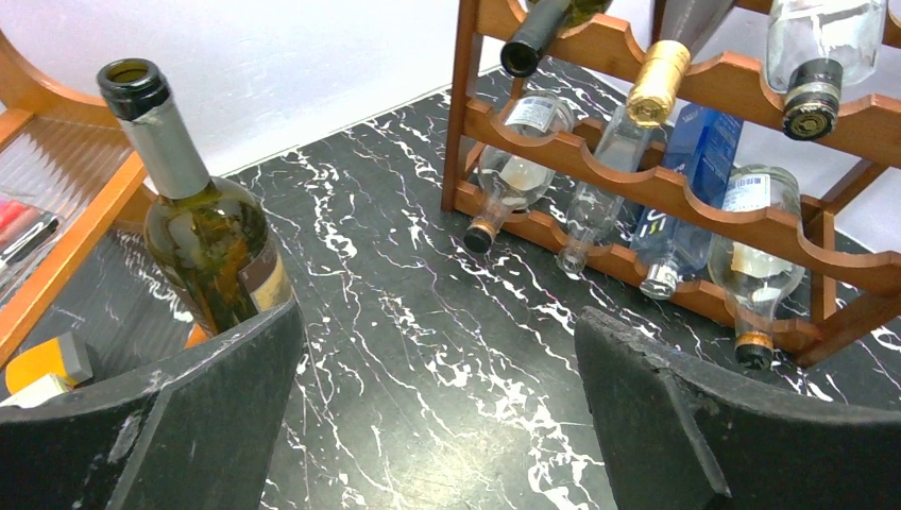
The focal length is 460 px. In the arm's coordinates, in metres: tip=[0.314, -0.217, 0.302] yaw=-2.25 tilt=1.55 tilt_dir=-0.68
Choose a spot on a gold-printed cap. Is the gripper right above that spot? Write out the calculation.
Gold-printed cap: pixel (667, 58)
Spot straight below the gripper: (411, 500)
Offset right in the picture ≈ 0.153 m
Offset up in the picture ≈ 0.212 m
Picture right, in the arm's axes = (cos(yaw), sin(yaw)) = (cos(-2.25), sin(-2.25)) = (-0.628, -0.778)
Picture up, in the arm's axes = (-sin(yaw), cos(yaw)) = (0.778, -0.628)
Move = offset right × picture right + offset up × picture up = 0.153 × (-0.628, -0.778) + 0.212 × (0.778, -0.628) = (0.069, -0.252) m
Goal = tip + move = (0.314, -0.217) + (0.069, -0.252) = (0.383, -0.469) m
Distance to move = √(0.069² + (-0.252)²) = 0.261 m
Lined up (within 0.02 m)? 0.261 ≥ 0.02, so no
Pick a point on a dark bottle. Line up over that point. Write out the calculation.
Dark bottle: pixel (542, 26)
Spot straight below the gripper: (411, 500)
Offset right in the picture ≈ 0.076 m
Offset up in the picture ≈ 0.258 m
Picture right, in the arm's axes = (cos(yaw), sin(yaw)) = (cos(-2.25), sin(-2.25)) = (-0.628, -0.778)
Picture up, in the arm's axes = (-sin(yaw), cos(yaw)) = (0.778, -0.628)
Move = offset right × picture right + offset up × picture up = 0.076 × (-0.628, -0.778) + 0.258 × (0.778, -0.628) = (0.153, -0.221) m
Goal = tip + move = (0.314, -0.217) + (0.153, -0.221) = (0.467, -0.438) m
Distance to move = √(0.153² + (-0.221)²) = 0.269 m
Already lined up (within 0.02 m)? 0.269 ≥ 0.02, so no
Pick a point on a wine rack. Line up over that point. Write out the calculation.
Wine rack: pixel (724, 85)
Spot straight below the gripper: (411, 500)
Offset right in the picture ≈ 0.209 m
Offset up in the picture ≈ 0.223 m
Picture right, in the arm's axes = (cos(yaw), sin(yaw)) = (cos(-2.25), sin(-2.25)) = (-0.628, -0.778)
Picture up, in the arm's axes = (-sin(yaw), cos(yaw)) = (0.778, -0.628)
Move = offset right × picture right + offset up × picture up = 0.209 × (-0.628, -0.778) + 0.223 × (0.778, -0.628) = (0.042, -0.303) m
Goal = tip + move = (0.314, -0.217) + (0.042, -0.303) = (0.356, -0.520) m
Distance to move = √(0.042² + (-0.303)²) = 0.306 m
Already lined up (within 0.02 m)? 0.306 ≥ 0.02, so no
